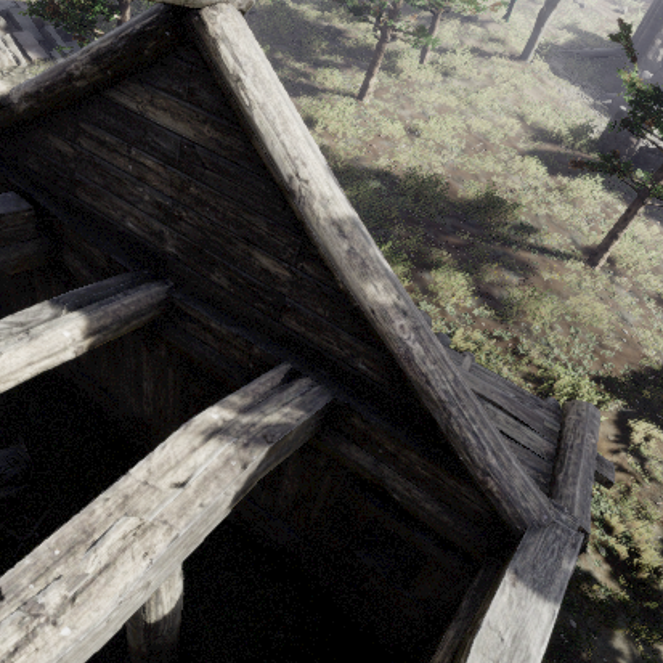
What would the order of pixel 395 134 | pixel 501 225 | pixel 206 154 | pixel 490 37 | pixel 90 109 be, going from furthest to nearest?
pixel 490 37 > pixel 395 134 > pixel 501 225 > pixel 90 109 > pixel 206 154

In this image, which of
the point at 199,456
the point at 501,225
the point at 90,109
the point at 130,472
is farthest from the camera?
the point at 501,225

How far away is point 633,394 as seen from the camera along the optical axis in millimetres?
12618

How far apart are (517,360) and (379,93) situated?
45.4 ft

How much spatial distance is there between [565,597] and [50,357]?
27.2ft

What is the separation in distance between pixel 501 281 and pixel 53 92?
11912 millimetres

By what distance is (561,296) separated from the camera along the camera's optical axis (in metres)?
14.8

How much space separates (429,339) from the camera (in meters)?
4.30

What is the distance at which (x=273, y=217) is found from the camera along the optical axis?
4.59 metres

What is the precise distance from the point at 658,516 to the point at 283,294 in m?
9.18

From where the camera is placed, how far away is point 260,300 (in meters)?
4.98

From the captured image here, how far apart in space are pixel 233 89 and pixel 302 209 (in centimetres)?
110

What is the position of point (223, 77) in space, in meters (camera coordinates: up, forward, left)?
(2.01, 4.21, 0.89)

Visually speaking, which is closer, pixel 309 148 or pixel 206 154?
pixel 309 148

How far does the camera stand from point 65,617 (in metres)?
2.64

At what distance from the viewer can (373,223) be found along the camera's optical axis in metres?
14.8

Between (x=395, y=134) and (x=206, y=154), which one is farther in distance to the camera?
(x=395, y=134)

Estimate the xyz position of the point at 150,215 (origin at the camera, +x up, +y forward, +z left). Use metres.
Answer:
(1.21, 5.30, 1.93)

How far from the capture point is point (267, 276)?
484cm

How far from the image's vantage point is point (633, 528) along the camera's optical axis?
31.9 feet

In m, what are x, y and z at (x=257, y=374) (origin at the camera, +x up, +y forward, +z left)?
(-0.46, 5.21, 0.78)

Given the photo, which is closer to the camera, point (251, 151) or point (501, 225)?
point (251, 151)

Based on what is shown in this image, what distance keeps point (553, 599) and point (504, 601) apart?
15.1 inches
